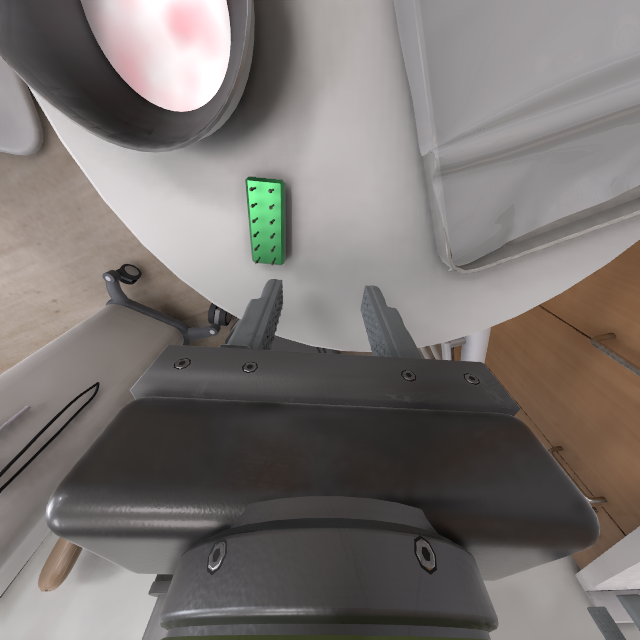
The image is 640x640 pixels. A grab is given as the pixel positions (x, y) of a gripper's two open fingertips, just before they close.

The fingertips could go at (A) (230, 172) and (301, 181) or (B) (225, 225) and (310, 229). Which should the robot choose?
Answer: B

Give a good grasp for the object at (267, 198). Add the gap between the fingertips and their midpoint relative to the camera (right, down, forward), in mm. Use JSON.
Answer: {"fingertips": [[236, 220], [299, 226]], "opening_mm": 48, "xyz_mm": [-40, -74, 173]}

